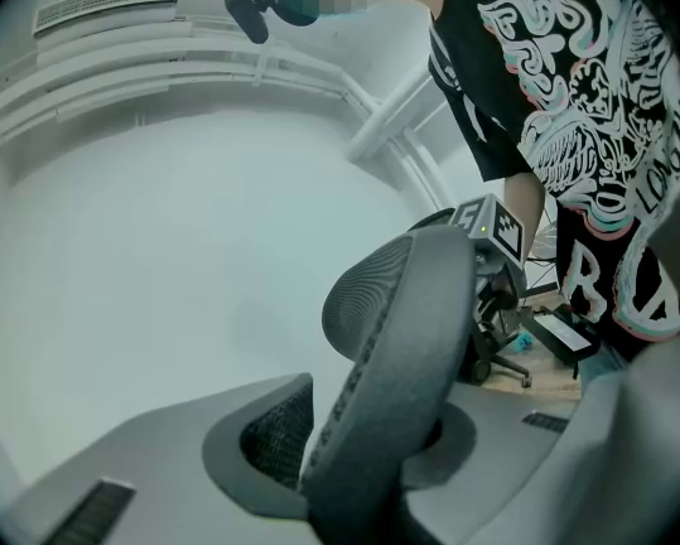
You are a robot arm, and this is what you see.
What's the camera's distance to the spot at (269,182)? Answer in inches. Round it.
44 in from the camera.
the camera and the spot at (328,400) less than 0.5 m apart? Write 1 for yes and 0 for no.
0
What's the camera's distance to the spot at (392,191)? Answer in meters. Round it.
Maybe 1.86 m.
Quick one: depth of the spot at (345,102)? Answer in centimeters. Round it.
176 cm.
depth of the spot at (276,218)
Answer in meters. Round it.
I'd estimate 1.08 m.
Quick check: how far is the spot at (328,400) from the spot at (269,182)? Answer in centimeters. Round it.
approx 136 cm
